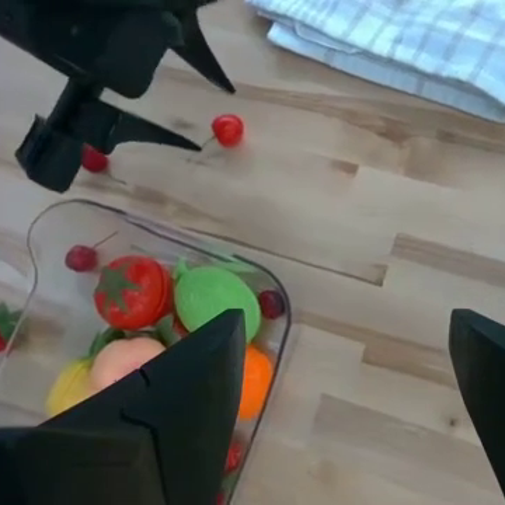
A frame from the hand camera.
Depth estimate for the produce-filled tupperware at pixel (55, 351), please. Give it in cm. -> 36.8cm or so.
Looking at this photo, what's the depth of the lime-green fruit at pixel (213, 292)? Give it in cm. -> Depth: 31.3cm.
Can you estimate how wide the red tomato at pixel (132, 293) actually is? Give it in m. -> Just about 0.052m.
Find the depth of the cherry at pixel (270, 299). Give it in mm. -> I'd say 341mm.
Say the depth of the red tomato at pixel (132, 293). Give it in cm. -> Approximately 31.3cm.
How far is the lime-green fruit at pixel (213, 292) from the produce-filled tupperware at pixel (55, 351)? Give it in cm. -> approx 16.1cm
